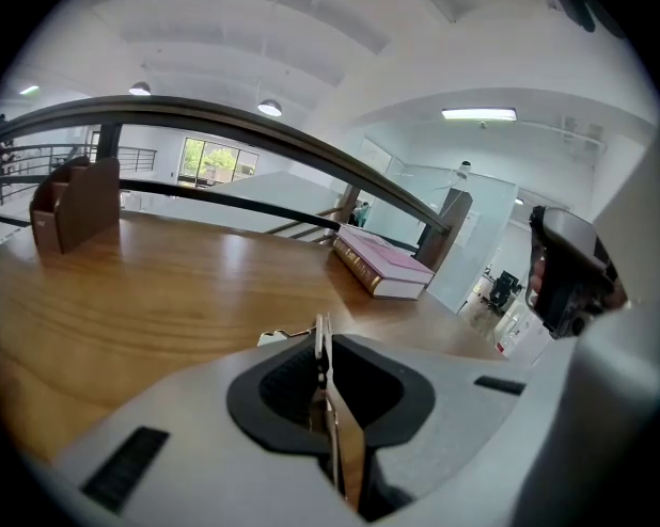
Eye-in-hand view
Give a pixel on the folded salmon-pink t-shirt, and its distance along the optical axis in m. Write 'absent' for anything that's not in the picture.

absent

Depth reading at the spot at column 405, row 171, in m? Round it.

3.5 m

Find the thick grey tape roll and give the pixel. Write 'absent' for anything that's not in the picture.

absent

Give a pixel on a pink book, and its distance along the optical axis in m. Write 'absent' for anything that's not in the picture.

column 382, row 267, 0.3 m

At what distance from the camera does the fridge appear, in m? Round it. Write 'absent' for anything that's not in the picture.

absent

